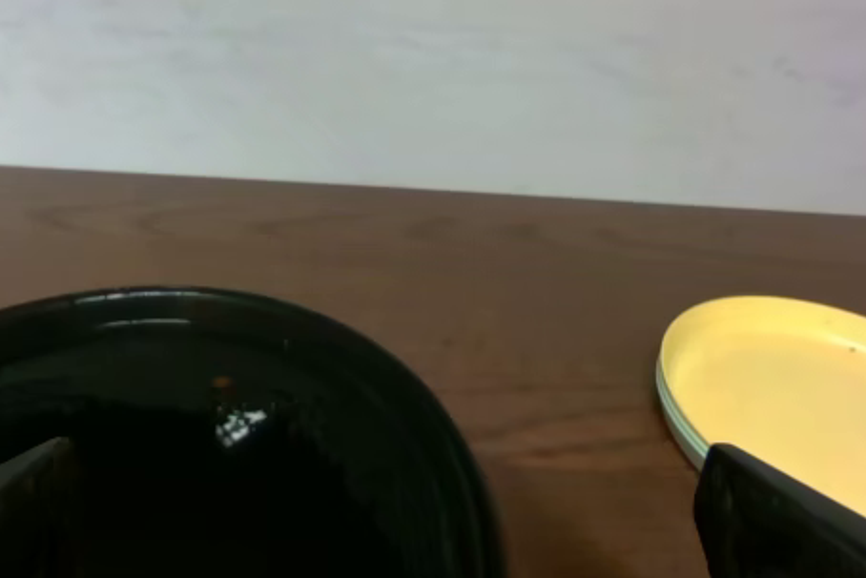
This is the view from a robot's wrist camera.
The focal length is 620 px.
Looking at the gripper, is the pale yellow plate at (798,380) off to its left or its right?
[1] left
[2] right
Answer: 2
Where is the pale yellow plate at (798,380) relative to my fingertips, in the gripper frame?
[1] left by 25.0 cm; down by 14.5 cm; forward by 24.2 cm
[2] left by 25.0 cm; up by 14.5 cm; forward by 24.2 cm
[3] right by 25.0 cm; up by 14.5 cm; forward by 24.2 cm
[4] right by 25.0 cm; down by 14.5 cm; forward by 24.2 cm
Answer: 4
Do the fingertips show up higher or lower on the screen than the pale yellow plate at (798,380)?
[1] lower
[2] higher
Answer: 1
